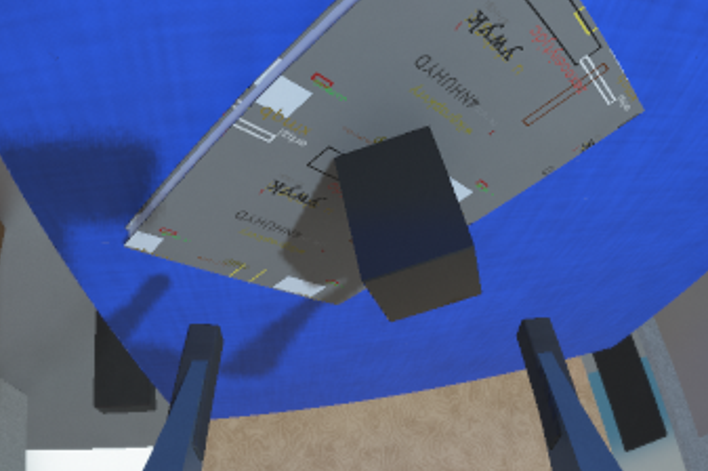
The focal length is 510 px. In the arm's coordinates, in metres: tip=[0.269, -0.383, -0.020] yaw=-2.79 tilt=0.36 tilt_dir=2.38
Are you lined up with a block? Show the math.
Block: at (408, 226)
Going straight down, the gripper lands at: (334, 159)
Offset right in the picture ≈ 0.018 m
Offset up in the picture ≈ 0.008 m (as if seen from straight overhead; perspective puts the point's pixel below the landing spot)
Picture right, in the arm's axes = (cos(yaw), sin(yaw)) = (cos(-2.79), sin(-2.79)) = (-0.939, -0.344)
Picture up, in the arm's axes = (-sin(yaw), cos(yaw)) = (0.344, -0.939)
Move = offset right · picture right + offset up · picture up = 0.018 · (-0.939, -0.344) + 0.008 · (0.344, -0.939) = (-0.014, -0.014) m
Goal = tip + move = (0.269, -0.383) + (-0.014, -0.014) = (0.255, -0.397) m
Length of the move = √((-0.014)² + (-0.014)²) = 0.01980 m
Lined up (within 0.02 m)? 0.01980 < 0.02, so yes
